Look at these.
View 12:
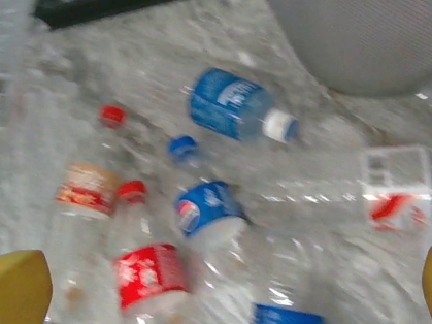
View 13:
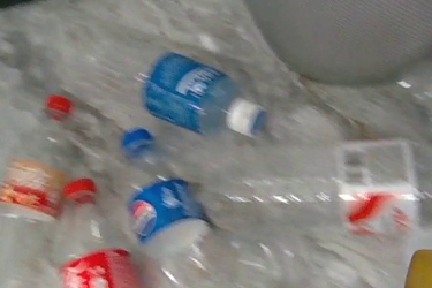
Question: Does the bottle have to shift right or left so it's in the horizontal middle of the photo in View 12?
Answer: right

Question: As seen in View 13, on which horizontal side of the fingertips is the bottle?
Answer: left

